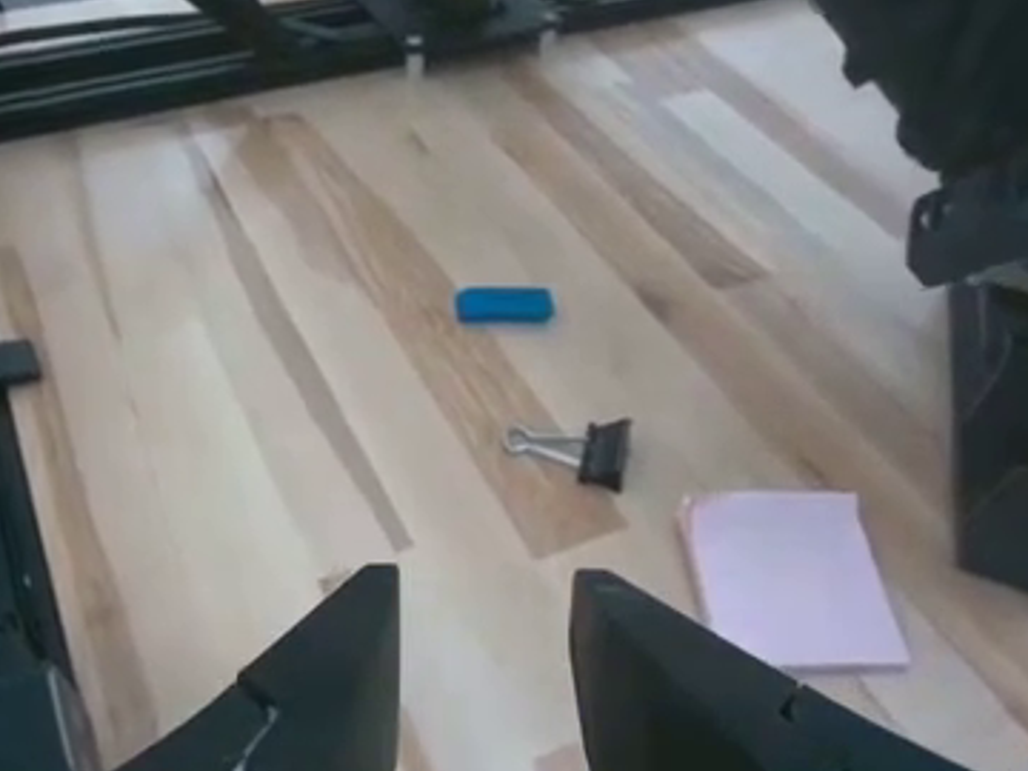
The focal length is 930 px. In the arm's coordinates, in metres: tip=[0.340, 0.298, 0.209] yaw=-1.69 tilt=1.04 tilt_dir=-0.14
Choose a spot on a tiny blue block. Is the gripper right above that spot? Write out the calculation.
Tiny blue block: at (484, 304)
Going straight down, the gripper lands: below the picture
Gap right in the picture ≈ 0.040 m
Gap up in the picture ≈ 0.309 m
Picture right, in the arm's axes = (cos(yaw), sin(yaw)) = (cos(-1.69), sin(-1.69)) = (-0.119, -0.993)
Picture up, in the arm's axes = (-sin(yaw), cos(yaw)) = (0.993, -0.119)
Move = gap right · picture right + gap up · picture up = 0.040 · (-0.119, -0.993) + 0.309 · (0.993, -0.119) = (0.302, -0.076) m
Goal = tip + move = (0.340, 0.298) + (0.302, -0.076) = (0.642, 0.222) m
Distance to move = √(0.302² + (-0.076)²) = 0.311 m
Lined up (within 0.02 m)? 0.311 ≥ 0.02, so no
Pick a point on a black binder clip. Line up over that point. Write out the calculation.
Black binder clip: at (589, 452)
Going straight down, the gripper lands: below the picture
Gap right in the picture ≈ 0.083 m
Gap up in the picture ≈ 0.209 m
Picture right, in the arm's axes = (cos(yaw), sin(yaw)) = (cos(-1.69), sin(-1.69)) = (-0.119, -0.993)
Picture up, in the arm's axes = (-sin(yaw), cos(yaw)) = (0.993, -0.119)
Move = gap right · picture right + gap up · picture up = 0.083 · (-0.119, -0.993) + 0.209 · (0.993, -0.119) = (0.198, -0.107) m
Goal = tip + move = (0.340, 0.298) + (0.198, -0.107) = (0.538, 0.191) m
Distance to move = √(0.198² + (-0.107)²) = 0.225 m
Lined up before the move (within 0.02 m)? 0.225 ≥ 0.02, so no
